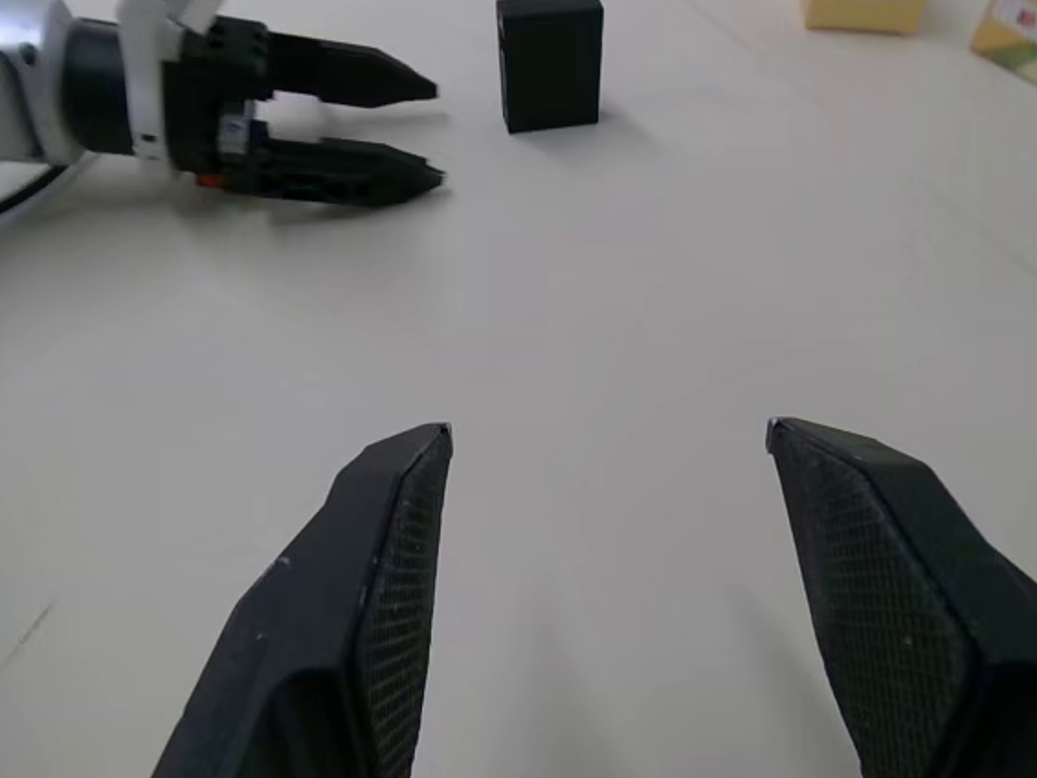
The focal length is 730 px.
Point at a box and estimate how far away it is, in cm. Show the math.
Pixel: (551, 59)
Edge pixels: (499, 65), (600, 58)
Size in the image = √((600 - 499)² + (65 - 58)²) = 101 px
Actual size ≈ 4.6 cm
Depth = focal length · actual size / size in the image = 730 · 4.6 / 101 = 33.2 cm
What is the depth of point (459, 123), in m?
0.346
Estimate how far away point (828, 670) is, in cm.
8.3
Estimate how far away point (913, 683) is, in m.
0.064
